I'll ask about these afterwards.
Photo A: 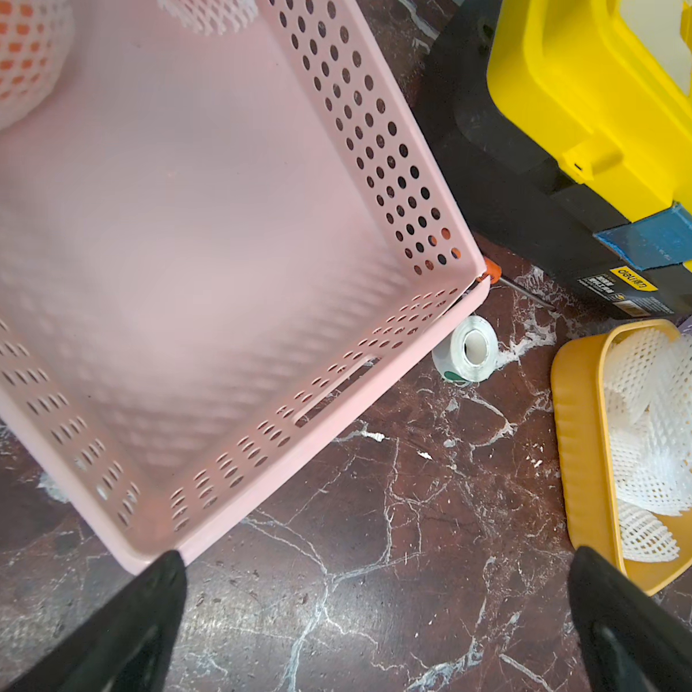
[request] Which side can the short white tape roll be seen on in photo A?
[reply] right
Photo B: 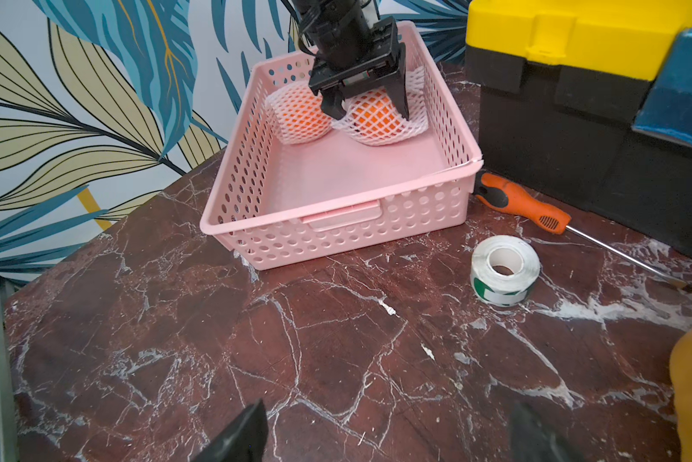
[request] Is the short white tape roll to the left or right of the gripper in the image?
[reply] right
